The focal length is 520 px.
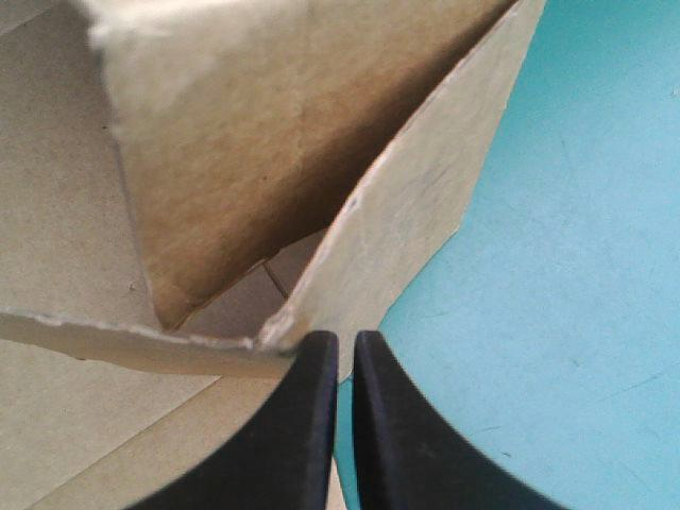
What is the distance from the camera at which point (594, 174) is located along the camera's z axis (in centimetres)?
29.0

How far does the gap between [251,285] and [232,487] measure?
22.1cm

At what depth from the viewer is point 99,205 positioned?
300 mm

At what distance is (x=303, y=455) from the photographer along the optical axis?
72mm

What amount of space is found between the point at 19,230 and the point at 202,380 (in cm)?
13.7

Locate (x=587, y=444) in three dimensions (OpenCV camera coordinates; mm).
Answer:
(118, 102, 252)

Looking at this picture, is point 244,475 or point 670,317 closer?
point 244,475

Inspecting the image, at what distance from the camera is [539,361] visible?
264 millimetres

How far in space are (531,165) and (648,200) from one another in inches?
2.47

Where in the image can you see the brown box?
(267,159)

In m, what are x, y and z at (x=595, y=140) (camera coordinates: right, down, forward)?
(0.143, -0.050, 0.295)

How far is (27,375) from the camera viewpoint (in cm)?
27.5

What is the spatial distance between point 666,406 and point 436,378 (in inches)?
4.33

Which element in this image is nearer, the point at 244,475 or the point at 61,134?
the point at 244,475

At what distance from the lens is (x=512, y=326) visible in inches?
10.60

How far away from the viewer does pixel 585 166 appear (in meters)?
0.291

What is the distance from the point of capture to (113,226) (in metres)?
0.296
